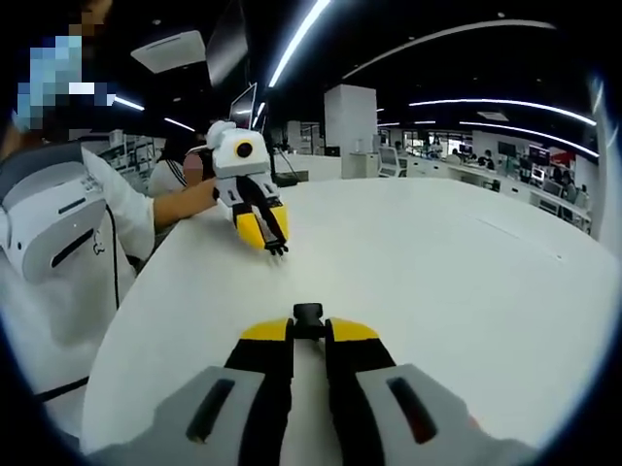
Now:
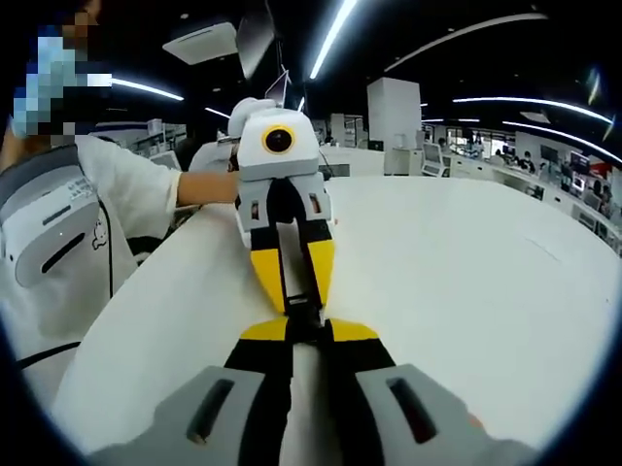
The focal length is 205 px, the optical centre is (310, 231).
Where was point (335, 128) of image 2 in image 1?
[291, 136]
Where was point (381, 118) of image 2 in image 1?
[338, 125]
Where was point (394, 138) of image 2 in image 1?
[351, 143]
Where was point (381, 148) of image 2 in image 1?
[337, 153]
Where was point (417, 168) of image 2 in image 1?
[374, 171]
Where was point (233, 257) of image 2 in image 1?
[235, 250]
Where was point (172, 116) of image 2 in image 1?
[132, 126]
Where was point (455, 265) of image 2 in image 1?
[415, 241]
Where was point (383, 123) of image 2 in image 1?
[339, 129]
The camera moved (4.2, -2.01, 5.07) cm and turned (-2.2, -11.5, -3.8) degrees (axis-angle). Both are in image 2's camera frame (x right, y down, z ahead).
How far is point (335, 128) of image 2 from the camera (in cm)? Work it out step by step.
Same point in image 1: (291, 136)
Lens distortion: too large to triangulate
Depth by eye ~ 518.3 cm
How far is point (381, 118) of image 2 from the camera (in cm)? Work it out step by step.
Same point in image 1: (338, 125)
Lens distortion: too large to triangulate
Depth by eye ~ 436.0 cm
